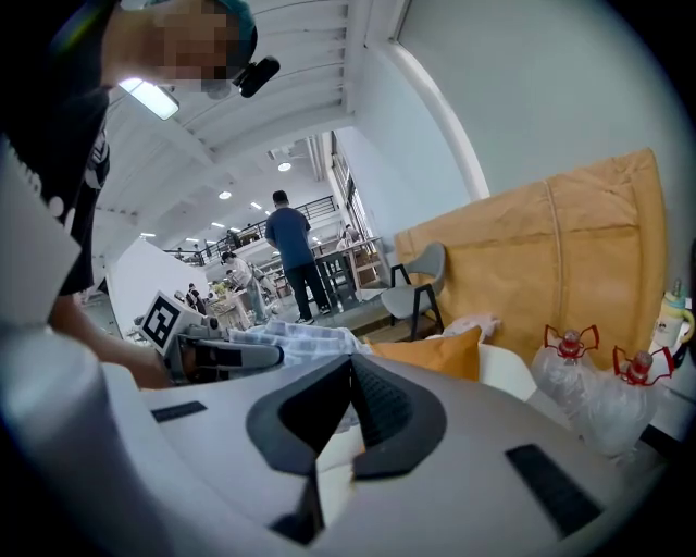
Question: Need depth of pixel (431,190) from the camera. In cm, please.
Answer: 106.9 centimeters.

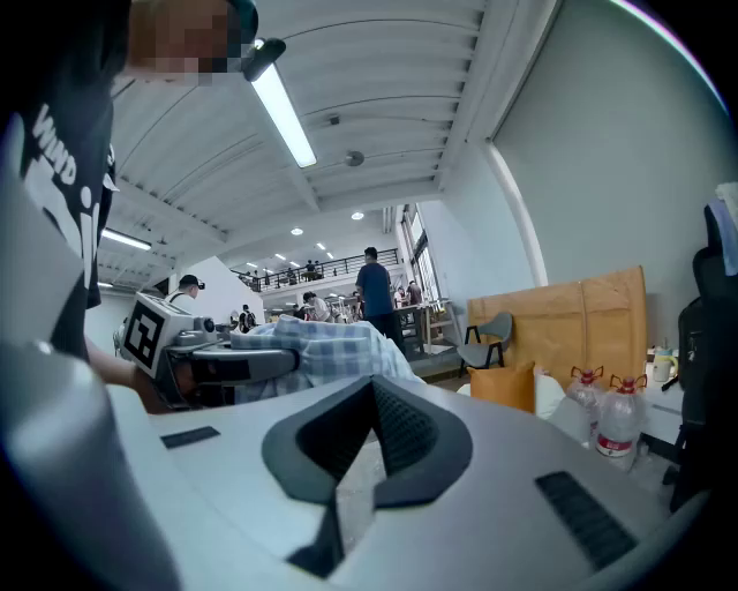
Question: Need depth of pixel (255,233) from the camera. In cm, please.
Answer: 255.4 centimeters.

